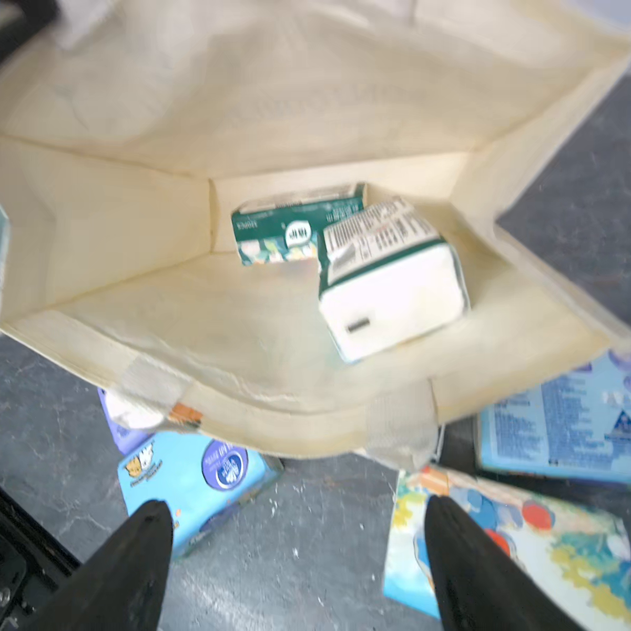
After a top-bottom mirror of this image, would the light blue pack near column 618, row 424 sit in the left or right half?
Right

Fill the blank with left or right so the sentence is correct for the camera view: 'The gripper is not to the ___ of the light blue pack near column 618, row 424.'
Right

